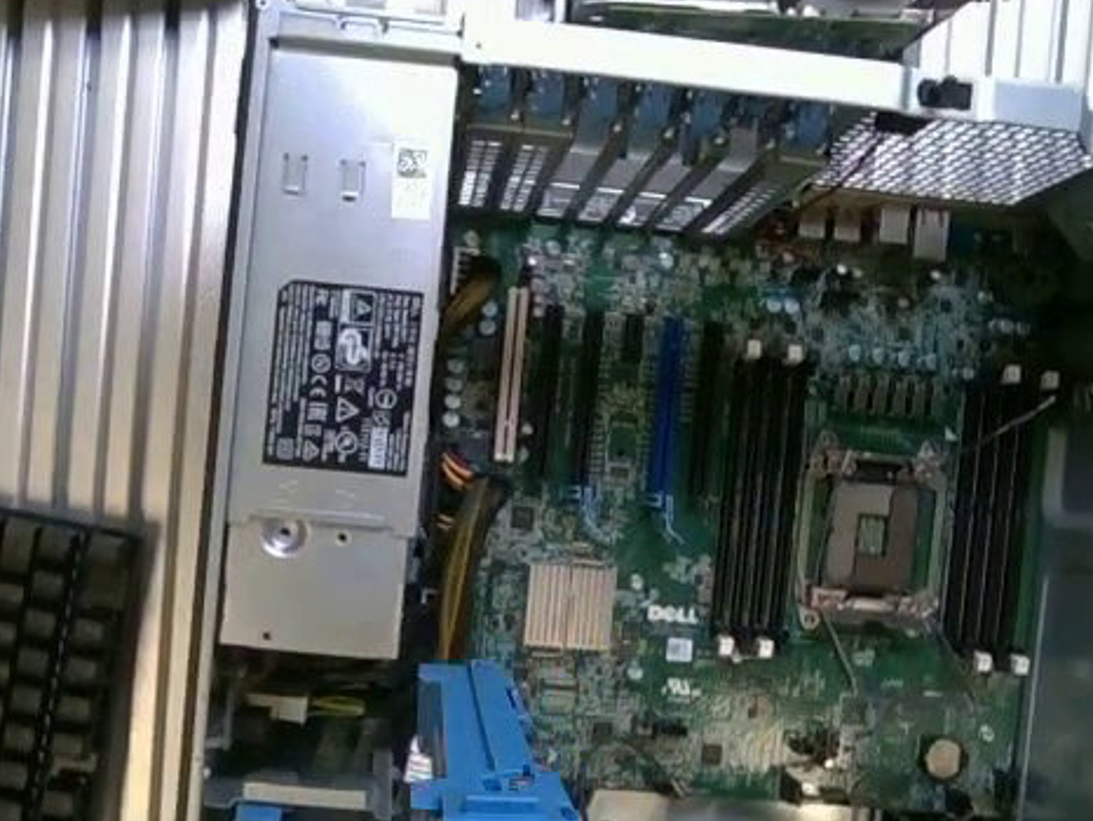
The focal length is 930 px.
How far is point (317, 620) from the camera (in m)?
0.325
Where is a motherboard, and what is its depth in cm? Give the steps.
Location: (754, 589)
Endpoints: (728, 796), (753, 243)
Size in the image = sqrt((753 - 728)**2 + (796 - 243)**2) = 554 px
True size ~ 28.9 cm
Distance = focal length * true size / size in the image = 930 * 28.9 / 554 = 48.5 cm
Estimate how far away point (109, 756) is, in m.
0.488
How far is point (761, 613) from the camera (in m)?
0.479
